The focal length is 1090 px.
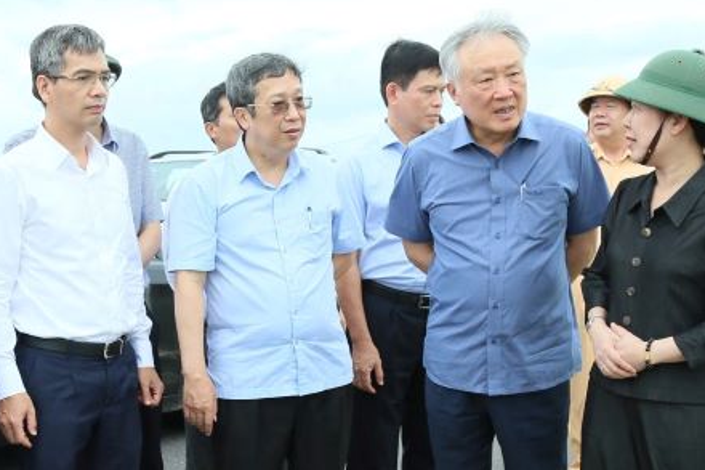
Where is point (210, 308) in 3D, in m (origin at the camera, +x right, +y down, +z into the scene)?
(-0.48, 0.25, 3.61)

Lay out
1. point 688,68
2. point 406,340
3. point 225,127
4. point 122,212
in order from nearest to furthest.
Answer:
1. point 688,68
2. point 122,212
3. point 406,340
4. point 225,127

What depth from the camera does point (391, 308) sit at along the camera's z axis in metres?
4.32

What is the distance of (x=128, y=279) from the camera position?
3467mm

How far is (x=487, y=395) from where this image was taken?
3.40 m

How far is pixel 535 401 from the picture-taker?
341 cm

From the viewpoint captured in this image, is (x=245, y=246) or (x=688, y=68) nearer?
(x=688, y=68)

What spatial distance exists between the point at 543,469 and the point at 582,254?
75 centimetres

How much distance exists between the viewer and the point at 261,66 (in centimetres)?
352

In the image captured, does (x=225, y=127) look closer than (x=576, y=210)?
No

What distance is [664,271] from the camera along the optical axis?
2.94 meters

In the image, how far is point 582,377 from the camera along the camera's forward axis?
216 inches

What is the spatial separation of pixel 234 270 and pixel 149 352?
398 mm

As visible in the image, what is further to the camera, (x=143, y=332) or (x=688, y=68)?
(x=143, y=332)

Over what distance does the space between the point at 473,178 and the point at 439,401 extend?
2.38ft

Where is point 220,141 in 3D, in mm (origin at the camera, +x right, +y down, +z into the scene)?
(-717, -500, 5881)

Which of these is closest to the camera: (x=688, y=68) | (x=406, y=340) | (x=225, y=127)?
(x=688, y=68)

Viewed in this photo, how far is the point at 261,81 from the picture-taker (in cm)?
351

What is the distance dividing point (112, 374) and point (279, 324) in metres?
0.56

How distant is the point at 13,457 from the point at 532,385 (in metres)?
3.60

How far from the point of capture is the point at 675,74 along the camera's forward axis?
2927 mm

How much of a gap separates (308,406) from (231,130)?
7.53 feet

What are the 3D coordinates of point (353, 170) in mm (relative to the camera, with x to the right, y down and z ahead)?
(1, -262, 4501)
